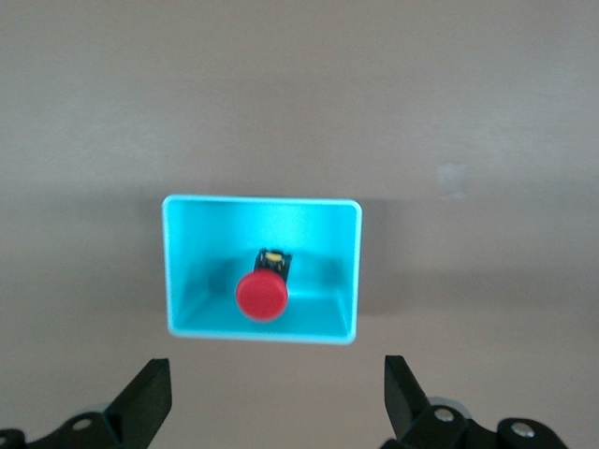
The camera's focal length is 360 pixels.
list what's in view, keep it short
Blue bin, red-topped black object, gripper fingers, plain surface

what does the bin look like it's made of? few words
Smooth plastic

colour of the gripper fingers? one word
Black

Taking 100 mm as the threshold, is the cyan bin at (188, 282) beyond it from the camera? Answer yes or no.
yes

